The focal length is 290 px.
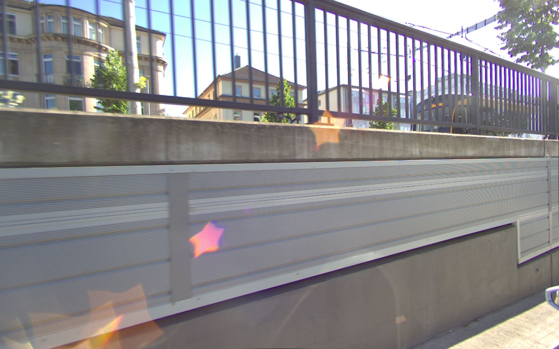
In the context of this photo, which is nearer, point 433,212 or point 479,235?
point 433,212

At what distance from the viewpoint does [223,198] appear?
1.61 metres

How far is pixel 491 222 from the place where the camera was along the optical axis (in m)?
3.26

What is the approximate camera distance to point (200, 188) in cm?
156

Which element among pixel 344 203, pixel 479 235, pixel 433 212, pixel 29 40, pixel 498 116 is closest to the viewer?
pixel 29 40

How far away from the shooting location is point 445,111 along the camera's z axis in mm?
3237

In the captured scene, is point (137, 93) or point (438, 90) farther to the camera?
point (438, 90)

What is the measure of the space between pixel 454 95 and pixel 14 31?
3.77 meters

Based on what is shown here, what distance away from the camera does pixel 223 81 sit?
186 centimetres

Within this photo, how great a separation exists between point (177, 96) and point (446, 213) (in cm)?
263

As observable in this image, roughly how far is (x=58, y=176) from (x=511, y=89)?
5121 millimetres

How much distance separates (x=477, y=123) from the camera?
3588mm

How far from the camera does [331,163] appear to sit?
2.08 meters

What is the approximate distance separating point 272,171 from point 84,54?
1.16 meters

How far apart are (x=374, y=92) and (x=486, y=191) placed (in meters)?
1.85

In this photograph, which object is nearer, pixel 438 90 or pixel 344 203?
pixel 344 203

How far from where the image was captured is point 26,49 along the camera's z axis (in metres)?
1.42

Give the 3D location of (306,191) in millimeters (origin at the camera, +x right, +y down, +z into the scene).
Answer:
(168, 100, 1974)

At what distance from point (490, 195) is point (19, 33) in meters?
4.16

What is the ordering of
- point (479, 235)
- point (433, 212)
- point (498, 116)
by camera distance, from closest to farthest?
point (433, 212) → point (479, 235) → point (498, 116)

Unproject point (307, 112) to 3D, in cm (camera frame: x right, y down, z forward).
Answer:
(20, -47, 220)

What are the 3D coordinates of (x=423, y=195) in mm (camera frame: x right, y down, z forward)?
(1316, 167, 2654)

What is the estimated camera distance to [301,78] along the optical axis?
2182mm
